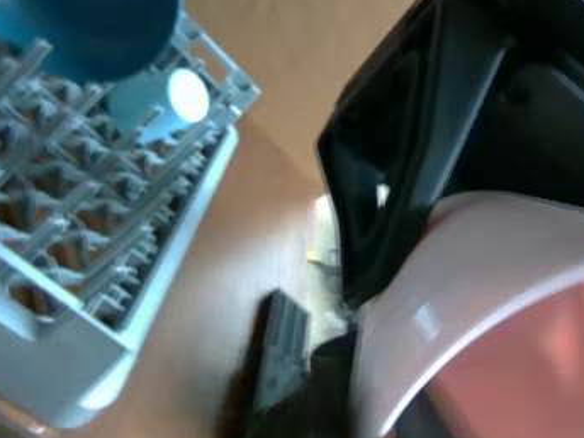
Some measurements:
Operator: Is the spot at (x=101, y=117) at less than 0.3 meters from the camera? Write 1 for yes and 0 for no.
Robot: 0
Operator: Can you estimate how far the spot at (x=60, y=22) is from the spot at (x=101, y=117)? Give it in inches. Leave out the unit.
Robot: 5
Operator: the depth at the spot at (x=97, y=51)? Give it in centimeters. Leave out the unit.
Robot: 52
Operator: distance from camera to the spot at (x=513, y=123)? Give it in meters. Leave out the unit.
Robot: 0.15
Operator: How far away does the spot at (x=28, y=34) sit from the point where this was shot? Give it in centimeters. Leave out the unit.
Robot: 51
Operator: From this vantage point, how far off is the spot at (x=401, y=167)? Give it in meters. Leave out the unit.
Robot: 0.12
